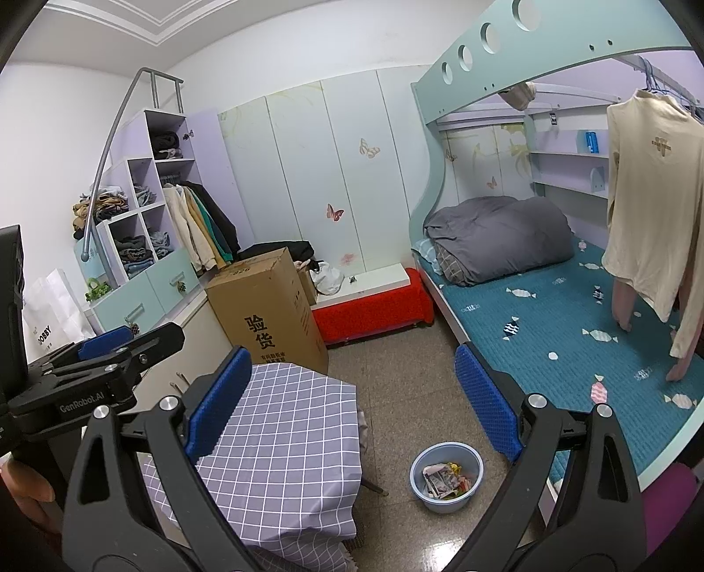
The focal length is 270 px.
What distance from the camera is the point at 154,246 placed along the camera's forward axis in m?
1.147

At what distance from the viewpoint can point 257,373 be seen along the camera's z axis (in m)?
0.728

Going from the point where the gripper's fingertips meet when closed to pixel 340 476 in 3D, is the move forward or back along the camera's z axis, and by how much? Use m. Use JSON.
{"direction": "forward", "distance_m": 0.257}

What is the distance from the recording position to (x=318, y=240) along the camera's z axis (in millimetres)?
1953

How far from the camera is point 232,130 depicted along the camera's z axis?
1.621 metres

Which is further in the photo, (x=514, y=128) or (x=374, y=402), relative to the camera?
(x=514, y=128)

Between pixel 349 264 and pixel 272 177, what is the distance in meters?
0.854

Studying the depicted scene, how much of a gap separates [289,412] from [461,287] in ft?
3.693

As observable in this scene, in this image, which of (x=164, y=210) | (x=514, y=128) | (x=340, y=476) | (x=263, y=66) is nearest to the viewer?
(x=340, y=476)

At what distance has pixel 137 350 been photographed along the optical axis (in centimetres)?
10.2

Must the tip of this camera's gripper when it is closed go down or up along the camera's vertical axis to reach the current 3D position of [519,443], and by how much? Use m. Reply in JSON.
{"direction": "down", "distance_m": 0.017}

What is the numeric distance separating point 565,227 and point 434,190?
95.2cm

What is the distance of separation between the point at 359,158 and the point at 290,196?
21.55 inches

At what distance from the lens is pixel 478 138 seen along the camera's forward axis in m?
1.681

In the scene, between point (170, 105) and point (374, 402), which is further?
point (170, 105)

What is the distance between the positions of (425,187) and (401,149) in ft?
1.044

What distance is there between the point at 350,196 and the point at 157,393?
5.396 ft

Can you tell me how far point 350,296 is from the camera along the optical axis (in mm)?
1774

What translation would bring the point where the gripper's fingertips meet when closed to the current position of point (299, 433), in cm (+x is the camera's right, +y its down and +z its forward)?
(-12.0, 31.3, 37.2)

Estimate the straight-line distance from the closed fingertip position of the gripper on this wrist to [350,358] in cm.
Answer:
172.4

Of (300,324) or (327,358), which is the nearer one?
(300,324)

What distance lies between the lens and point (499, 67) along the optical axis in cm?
61.9

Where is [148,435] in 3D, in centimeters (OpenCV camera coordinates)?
(-6.3, 5.0, 5.3)

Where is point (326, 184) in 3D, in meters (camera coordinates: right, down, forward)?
(-0.198, -0.602, 1.810)

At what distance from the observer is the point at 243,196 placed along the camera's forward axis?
1.804 metres

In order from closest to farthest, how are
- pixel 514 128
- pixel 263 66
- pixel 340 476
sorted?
pixel 340 476 → pixel 263 66 → pixel 514 128

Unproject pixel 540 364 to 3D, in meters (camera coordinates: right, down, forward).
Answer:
(0.657, 0.329, 0.754)
